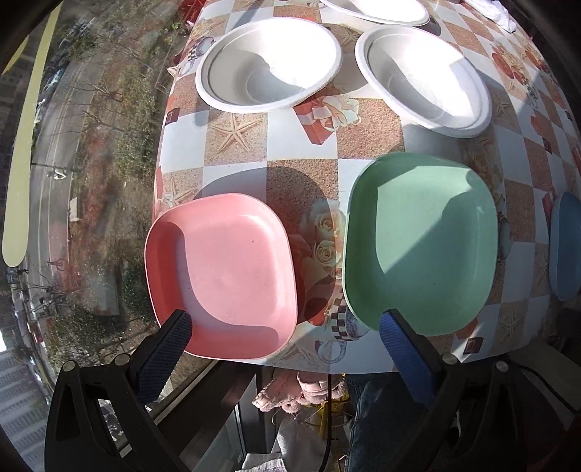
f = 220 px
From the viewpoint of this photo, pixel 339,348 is 18.5 centimetres away.
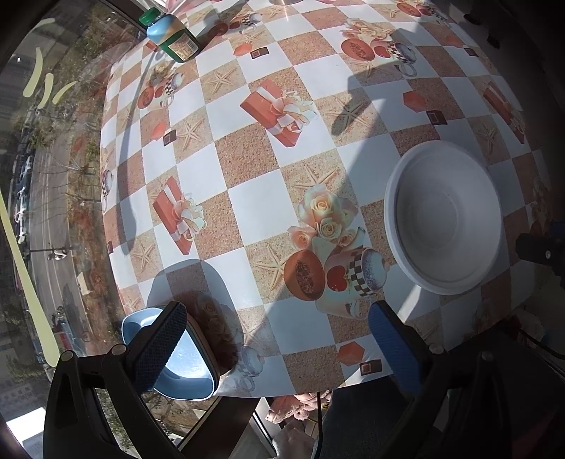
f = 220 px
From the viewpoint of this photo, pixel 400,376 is 6.5 centimetres away.
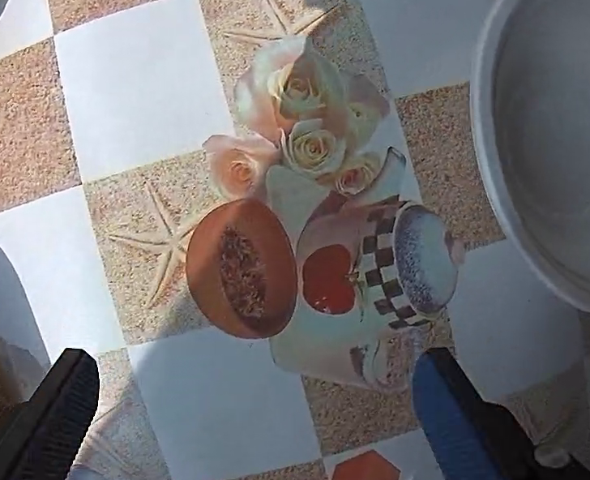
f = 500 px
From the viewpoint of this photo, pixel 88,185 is 18.5 centimetres away.
